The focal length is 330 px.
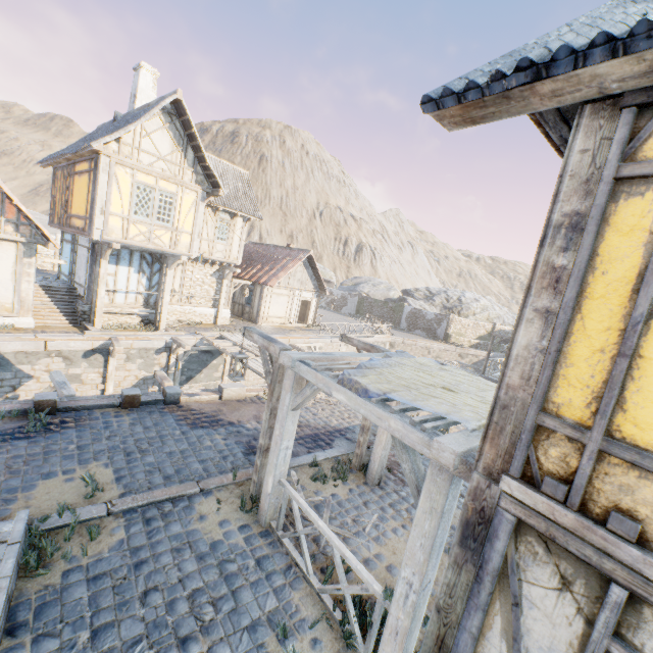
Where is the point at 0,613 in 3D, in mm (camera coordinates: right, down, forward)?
(-2947, 2596, 2951)

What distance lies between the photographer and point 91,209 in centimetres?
1227

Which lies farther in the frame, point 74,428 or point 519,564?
point 74,428

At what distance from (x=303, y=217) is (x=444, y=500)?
80.6m

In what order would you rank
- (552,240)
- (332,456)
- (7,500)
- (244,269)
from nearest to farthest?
(552,240) < (7,500) < (332,456) < (244,269)

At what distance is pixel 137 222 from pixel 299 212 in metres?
69.9

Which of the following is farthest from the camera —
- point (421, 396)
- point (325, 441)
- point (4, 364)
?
point (4, 364)

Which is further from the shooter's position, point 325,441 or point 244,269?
point 244,269

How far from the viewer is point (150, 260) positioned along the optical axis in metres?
15.9

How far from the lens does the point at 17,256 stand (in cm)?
1225

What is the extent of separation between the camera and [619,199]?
219 centimetres

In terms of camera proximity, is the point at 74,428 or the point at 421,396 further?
the point at 74,428

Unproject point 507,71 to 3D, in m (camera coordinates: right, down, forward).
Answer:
(1.22, -1.72, 2.21)

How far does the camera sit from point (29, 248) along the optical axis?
1245 cm

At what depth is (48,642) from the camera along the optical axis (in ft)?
11.3

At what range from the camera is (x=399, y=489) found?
741cm

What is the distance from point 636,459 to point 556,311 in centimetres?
104

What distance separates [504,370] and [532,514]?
1054 mm

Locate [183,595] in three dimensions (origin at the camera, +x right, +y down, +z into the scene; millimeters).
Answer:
(-1837, 3445, 4184)

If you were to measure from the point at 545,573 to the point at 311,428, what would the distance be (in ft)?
24.6

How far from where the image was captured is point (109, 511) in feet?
16.8

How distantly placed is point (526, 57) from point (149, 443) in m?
8.42

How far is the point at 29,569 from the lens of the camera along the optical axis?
13.3ft
